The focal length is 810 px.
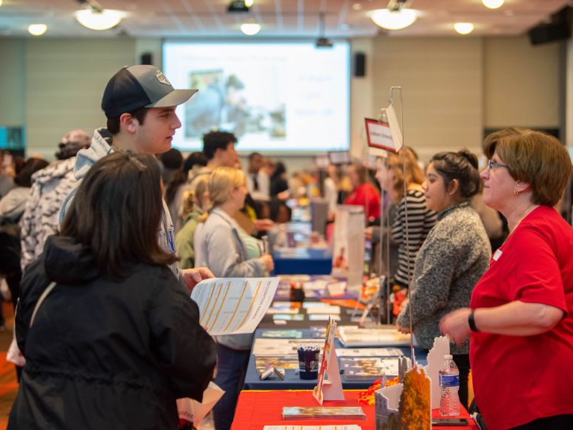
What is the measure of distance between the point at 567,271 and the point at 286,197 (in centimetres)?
958

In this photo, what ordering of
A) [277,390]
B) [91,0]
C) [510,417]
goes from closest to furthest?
1. [510,417]
2. [277,390]
3. [91,0]

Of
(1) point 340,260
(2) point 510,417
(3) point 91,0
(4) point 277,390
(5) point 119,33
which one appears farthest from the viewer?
(5) point 119,33

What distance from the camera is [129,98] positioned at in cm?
215

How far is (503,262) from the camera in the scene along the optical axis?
77.3 inches

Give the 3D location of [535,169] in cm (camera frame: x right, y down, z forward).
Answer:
(62, -11, 200)

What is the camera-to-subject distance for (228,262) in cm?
373

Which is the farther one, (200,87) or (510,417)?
(200,87)

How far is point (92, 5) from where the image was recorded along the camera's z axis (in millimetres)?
12085

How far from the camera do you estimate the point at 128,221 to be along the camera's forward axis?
5.33 feet

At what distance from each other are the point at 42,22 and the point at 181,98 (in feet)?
42.9

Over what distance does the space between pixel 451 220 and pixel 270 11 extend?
429 inches

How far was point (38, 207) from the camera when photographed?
430 centimetres

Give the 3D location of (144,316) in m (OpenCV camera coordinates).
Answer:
(-0.28, 0.20, 1.60)

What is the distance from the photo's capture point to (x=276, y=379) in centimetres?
277

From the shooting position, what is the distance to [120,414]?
1.60m

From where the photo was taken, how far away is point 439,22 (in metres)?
14.0

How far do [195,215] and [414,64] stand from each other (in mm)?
12679

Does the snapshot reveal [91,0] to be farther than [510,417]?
Yes

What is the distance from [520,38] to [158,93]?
49.4 ft

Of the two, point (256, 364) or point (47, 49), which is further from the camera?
point (47, 49)

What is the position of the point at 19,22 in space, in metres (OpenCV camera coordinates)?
(-4.69, -3.37, 14.22)

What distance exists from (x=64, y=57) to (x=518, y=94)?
9.26 meters
